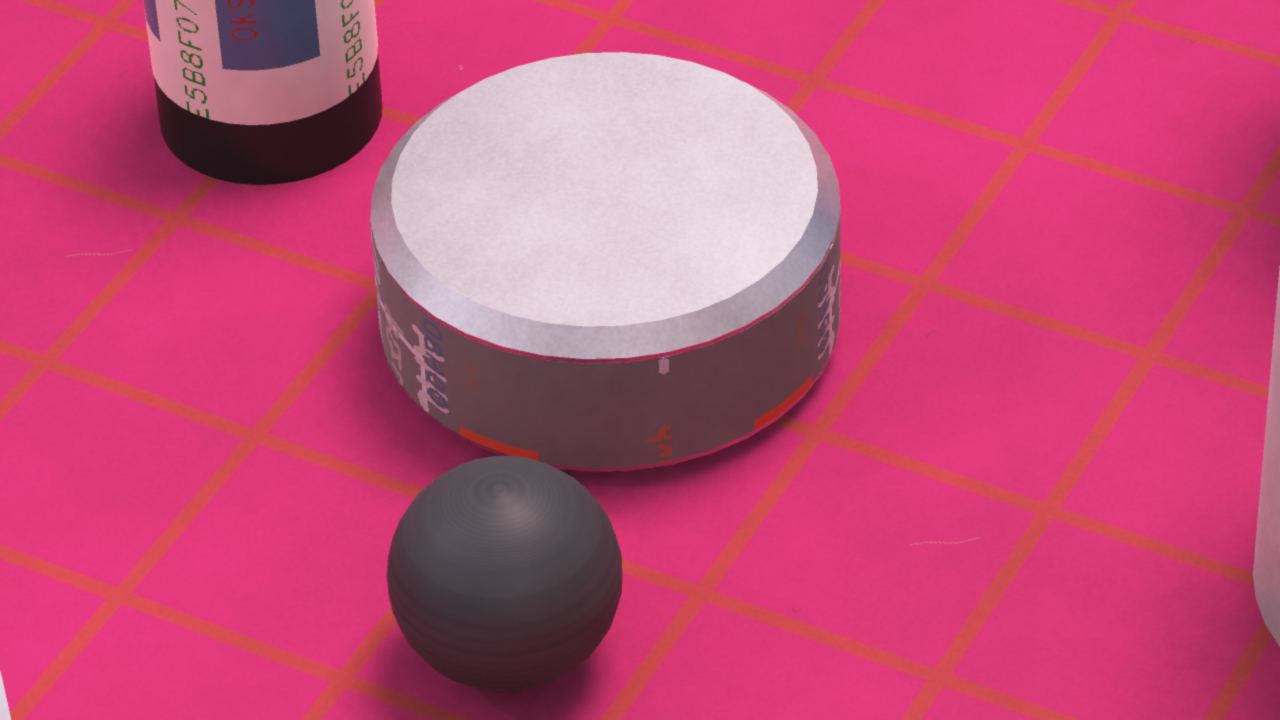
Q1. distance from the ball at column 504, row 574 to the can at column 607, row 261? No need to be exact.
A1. I get 3 in.

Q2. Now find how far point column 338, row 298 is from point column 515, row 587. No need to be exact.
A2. Around 5 in.

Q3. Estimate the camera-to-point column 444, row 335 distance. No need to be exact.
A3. It's roughly 31 in from the lens.

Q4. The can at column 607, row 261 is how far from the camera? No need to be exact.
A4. Estimated at 31 in.

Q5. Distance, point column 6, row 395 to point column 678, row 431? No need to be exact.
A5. Roughly 5 in.

